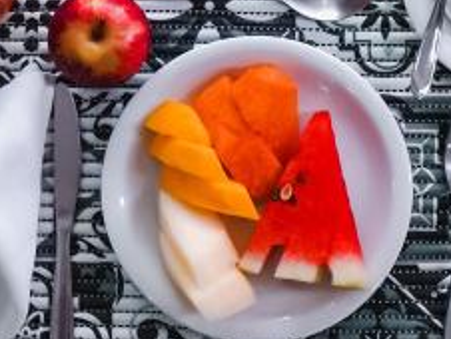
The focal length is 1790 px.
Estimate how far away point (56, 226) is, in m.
1.167
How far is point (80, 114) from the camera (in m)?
1.180
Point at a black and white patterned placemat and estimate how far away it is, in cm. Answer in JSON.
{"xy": [408, 310], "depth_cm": 117.9}
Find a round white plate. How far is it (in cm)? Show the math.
Location: (358, 162)
Edge pixels: (106, 218), (410, 162)
Span in pixels = sqrt((410 - 106)**2 + (218 - 162)**2) = 309 px
Physical span ~ 19.8 cm
Depth = focal length * physical span / span in pixels = 1790 * 19.8 / 309 = 114.7 cm
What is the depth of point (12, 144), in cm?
113.9
